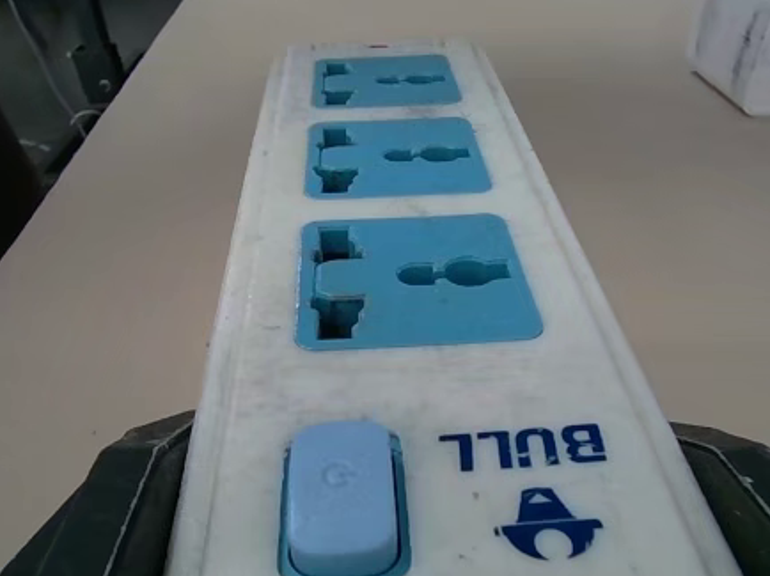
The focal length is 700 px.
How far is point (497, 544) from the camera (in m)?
0.065
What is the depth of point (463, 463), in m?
0.072
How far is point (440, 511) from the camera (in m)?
0.068
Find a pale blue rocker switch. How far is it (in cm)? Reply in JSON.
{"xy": [339, 498], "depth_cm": 6.6}
